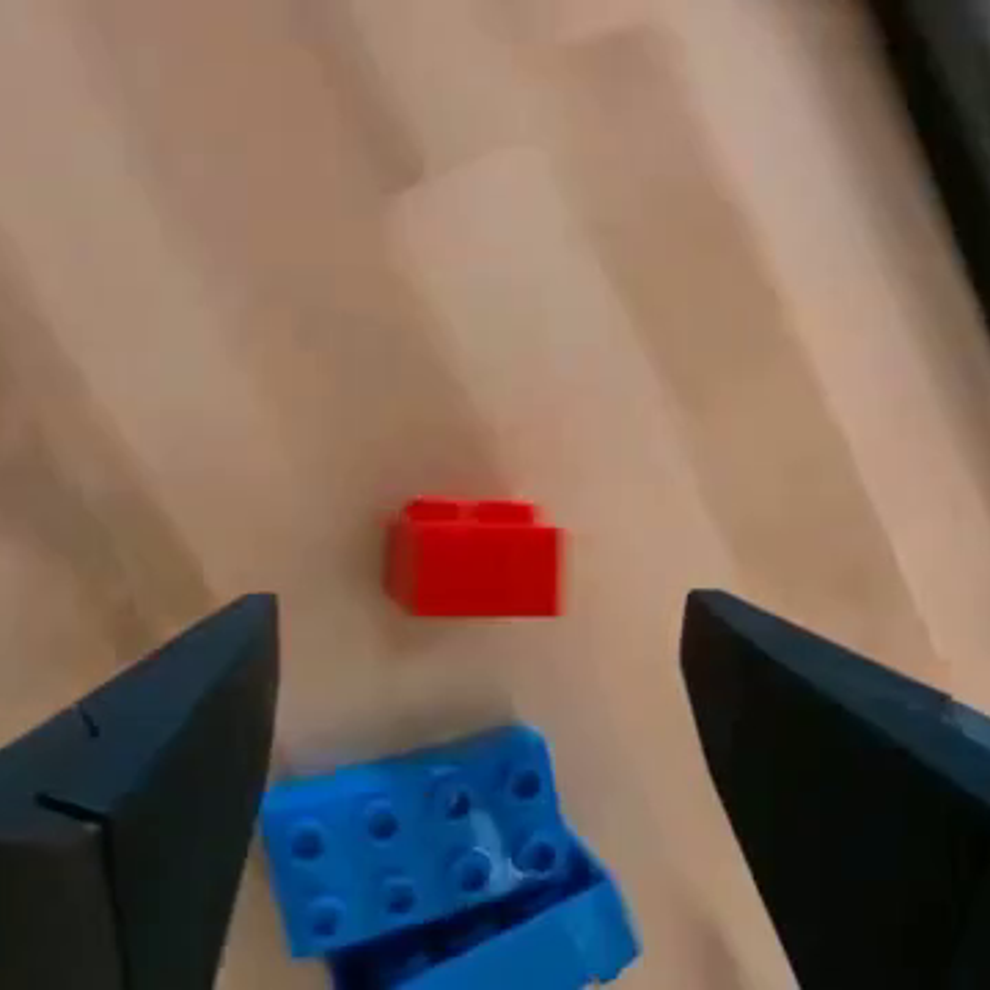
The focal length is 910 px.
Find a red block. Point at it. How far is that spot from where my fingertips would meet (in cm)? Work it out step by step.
Where the fingertips would meet: pixel (506, 644), depth ≈ 10.9 cm
Red block: pixel (474, 554), depth ≈ 18.3 cm
Forward = object depth − fingertip depth = 18.3 − 10.9 = 7.4 cm
Right of the fingertips ≈ 0.1 cm
Down from the fingertips ≈ -0.6 cm
Distance = √(forward² + right² + down²) = √(7.4² + 0.1² + (-0.6)²) = 7.4 cm
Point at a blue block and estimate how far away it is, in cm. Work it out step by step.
Pixel: (413, 837)
Opposite edges: (273, 878), (556, 797)
Apparent span = √((556 − 273)² + (878 − 797)²) = 294 px
Actual span ≈ 6.2 cm
Depth = focal length × actual span / apparent span = 910 × 6.2 / 294 = 19.2 cm
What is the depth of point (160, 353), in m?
0.196
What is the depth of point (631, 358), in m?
0.221
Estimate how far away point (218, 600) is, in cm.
20.1
